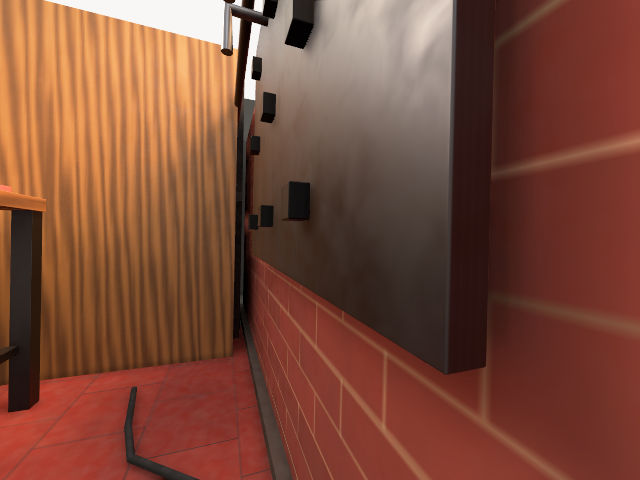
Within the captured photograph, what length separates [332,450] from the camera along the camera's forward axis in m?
0.445

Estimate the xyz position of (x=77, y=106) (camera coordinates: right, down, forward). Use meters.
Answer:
(-1.116, -0.614, 1.220)

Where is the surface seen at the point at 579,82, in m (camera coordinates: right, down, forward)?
(0.140, -0.085, 0.143)

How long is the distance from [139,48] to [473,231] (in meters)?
1.774

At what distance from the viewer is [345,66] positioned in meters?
0.259

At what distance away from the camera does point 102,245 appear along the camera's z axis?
125.9 cm

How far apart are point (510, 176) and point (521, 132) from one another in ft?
0.091

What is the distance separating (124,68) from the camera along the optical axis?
1.280 metres

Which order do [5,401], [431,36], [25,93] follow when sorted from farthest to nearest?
[25,93], [5,401], [431,36]

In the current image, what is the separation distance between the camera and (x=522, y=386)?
167 mm

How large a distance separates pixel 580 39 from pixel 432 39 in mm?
77

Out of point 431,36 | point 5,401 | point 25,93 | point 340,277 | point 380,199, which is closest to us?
point 431,36

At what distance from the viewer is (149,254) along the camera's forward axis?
1325 millimetres

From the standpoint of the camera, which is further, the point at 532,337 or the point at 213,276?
the point at 213,276

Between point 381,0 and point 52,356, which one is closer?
point 381,0

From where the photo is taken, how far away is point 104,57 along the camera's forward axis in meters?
1.252

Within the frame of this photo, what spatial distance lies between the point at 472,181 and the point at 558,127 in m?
0.065

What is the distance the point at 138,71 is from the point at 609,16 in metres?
1.715

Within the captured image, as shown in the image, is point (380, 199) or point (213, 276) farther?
point (213, 276)

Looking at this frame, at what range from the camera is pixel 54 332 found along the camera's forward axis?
1.202 meters

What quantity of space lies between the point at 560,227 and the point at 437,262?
7.5 cm

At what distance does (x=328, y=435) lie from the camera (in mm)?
463

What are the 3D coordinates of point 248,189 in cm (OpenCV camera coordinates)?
(-57.2, -40.4, 212.2)
